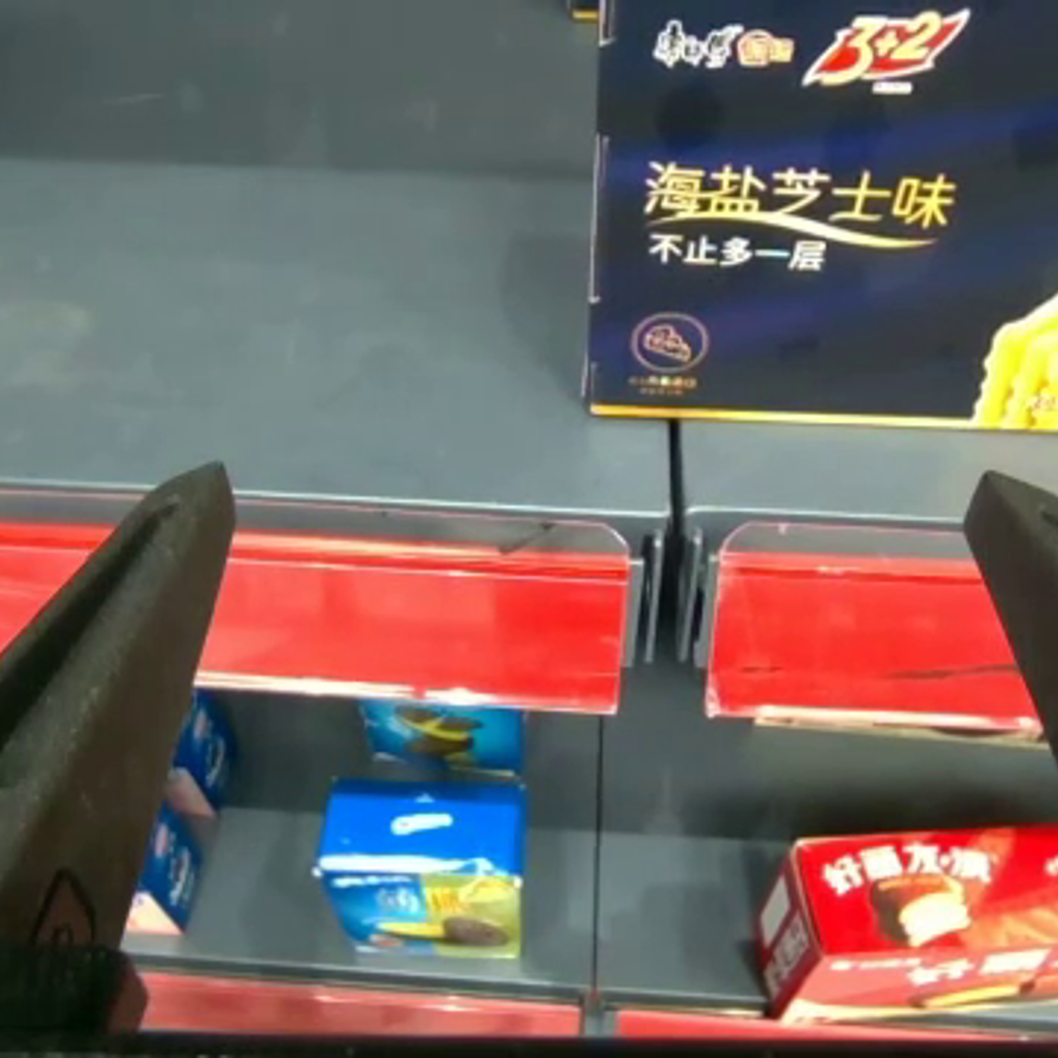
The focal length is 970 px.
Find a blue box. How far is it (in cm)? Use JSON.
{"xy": [421, 839], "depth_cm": 45.0}
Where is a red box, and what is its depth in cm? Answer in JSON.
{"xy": [938, 921], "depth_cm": 44.5}
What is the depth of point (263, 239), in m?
0.28
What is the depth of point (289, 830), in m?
0.57
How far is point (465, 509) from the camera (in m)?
0.22
